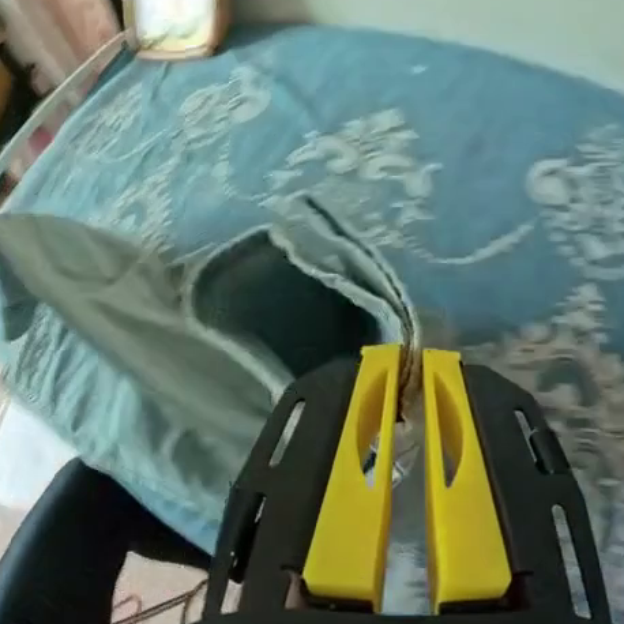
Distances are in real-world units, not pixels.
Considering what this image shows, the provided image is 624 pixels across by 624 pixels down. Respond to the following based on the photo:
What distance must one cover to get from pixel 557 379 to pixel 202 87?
3.912ft

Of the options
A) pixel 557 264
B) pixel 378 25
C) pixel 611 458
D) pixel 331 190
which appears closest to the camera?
pixel 611 458

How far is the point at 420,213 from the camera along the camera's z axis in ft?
2.178

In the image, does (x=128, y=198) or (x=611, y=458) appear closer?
(x=611, y=458)

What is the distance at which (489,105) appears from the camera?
2.389ft

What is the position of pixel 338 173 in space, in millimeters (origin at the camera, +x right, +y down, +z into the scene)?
(45, -279, 757)

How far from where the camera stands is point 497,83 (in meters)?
0.750

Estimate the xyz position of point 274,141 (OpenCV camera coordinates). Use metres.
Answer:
(-0.098, -0.389, 0.854)

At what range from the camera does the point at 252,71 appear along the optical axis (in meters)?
1.010

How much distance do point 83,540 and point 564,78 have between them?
1.411 meters

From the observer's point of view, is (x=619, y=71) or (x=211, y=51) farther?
(x=211, y=51)

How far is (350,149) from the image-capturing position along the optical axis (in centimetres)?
77.6

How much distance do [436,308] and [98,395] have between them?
64.1 centimetres

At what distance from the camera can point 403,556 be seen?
43.0 cm

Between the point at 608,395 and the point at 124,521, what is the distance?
880mm

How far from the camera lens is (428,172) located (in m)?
0.697

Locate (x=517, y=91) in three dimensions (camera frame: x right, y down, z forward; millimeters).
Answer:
(436, -528, 727)

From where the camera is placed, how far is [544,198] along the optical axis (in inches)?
23.82

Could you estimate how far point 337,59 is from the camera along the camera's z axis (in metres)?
0.926

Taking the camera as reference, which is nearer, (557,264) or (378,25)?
(557,264)

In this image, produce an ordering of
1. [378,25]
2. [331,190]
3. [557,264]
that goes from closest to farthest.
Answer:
1. [557,264]
2. [331,190]
3. [378,25]

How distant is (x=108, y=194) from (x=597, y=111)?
1238 mm

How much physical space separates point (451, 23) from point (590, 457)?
1.074 meters
